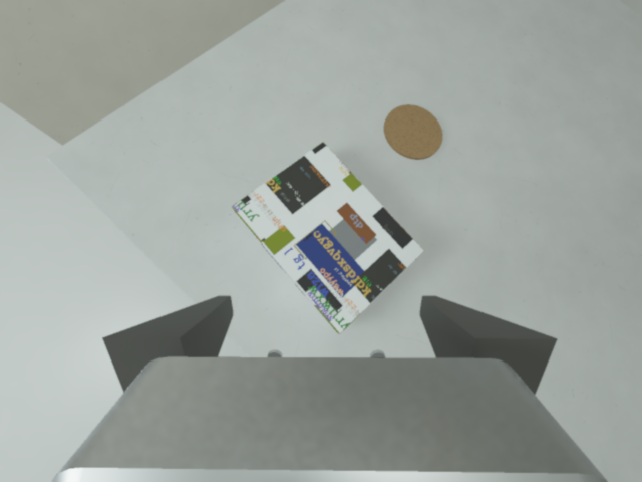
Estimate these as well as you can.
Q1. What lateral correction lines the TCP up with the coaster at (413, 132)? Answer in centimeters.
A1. right: 12.4

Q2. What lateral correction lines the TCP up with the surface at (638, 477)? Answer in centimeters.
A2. right: 35.5

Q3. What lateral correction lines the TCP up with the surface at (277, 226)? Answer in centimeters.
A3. left: 5.1

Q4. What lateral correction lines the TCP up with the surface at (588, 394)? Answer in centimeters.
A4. right: 31.4

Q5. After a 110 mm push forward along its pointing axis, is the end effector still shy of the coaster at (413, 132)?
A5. yes

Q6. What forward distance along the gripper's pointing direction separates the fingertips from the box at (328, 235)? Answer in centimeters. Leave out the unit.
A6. 13.8

